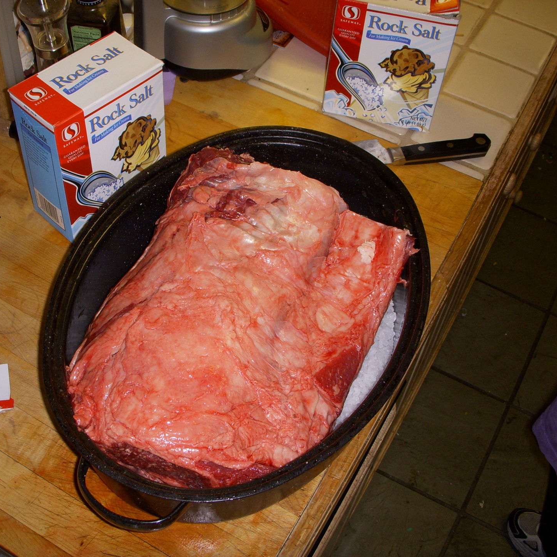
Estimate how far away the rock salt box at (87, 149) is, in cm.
93.5
